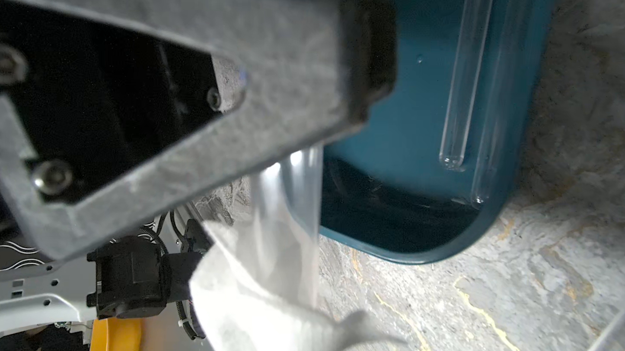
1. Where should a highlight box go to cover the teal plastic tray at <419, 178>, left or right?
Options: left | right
right
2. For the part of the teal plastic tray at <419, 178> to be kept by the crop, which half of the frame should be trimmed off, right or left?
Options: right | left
left
